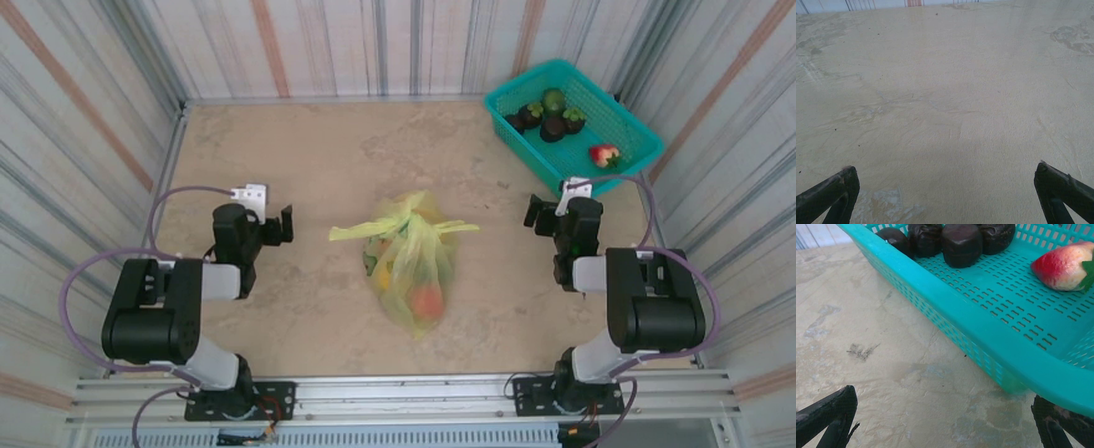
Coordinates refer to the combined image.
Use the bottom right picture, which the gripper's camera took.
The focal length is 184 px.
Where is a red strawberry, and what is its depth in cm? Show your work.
Position in the image: (1061, 266)
Endpoints: (1062, 246), (1062, 290)
Apparent size = 290 - 246 = 44 px
Actual size ≈ 4.5 cm
Depth = focal length · actual size / apparent size = 184 · 4.5 / 44 = 18.8 cm
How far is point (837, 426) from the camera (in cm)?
7.9
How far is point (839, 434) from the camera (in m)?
0.079
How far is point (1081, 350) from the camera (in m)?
0.145
